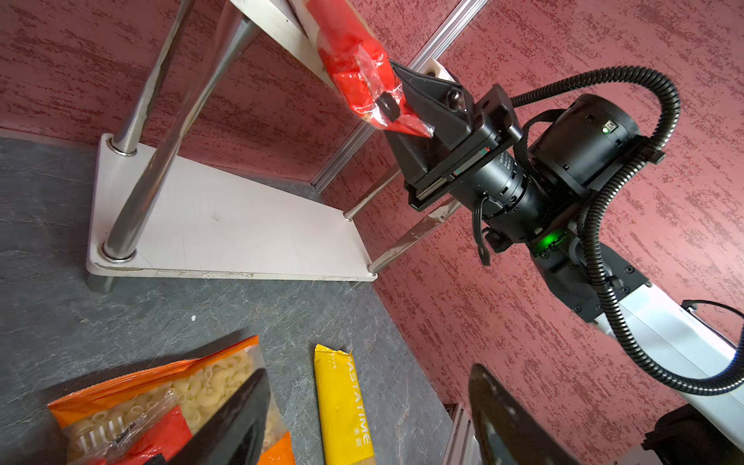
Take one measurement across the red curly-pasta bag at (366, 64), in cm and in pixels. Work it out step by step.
Actual size: about 3.5 cm
Opposite edges: (335, 84), (386, 52)
Apparent size = sqrt((386 - 335)^2 + (84 - 52)^2) = 60 px
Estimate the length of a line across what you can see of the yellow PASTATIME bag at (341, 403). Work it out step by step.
Actual size: about 7.3 cm
Opposite edges: (319, 407), (362, 401)
Apparent size = sqrt((362 - 319)^2 + (407 - 401)^2) = 43 px
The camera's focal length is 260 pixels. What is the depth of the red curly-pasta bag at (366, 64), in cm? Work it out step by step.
Depth = focal length * actual size / apparent size = 260 * 3.5 / 60 = 15.2 cm
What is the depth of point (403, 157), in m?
0.209
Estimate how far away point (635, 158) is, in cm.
20.3
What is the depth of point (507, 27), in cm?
61.1
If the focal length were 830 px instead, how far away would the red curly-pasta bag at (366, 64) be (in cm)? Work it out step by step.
Depth = focal length * actual size / apparent size = 830 * 3.5 / 60 = 48.4 cm
